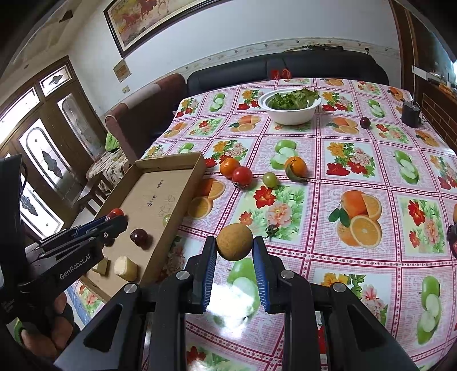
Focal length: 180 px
- Okay, so there's the round tan fruit at x=234, y=240. Is the red tomato at x=242, y=177 closer to the camera than that, or farther?
= farther
- With an aperture of 6 cm, is the gripper too narrow for the red tomato at x=242, y=177?
= no
- For reaching the round tan fruit at x=234, y=240, does the red tomato at x=242, y=177 go up or down in the picture?
= down
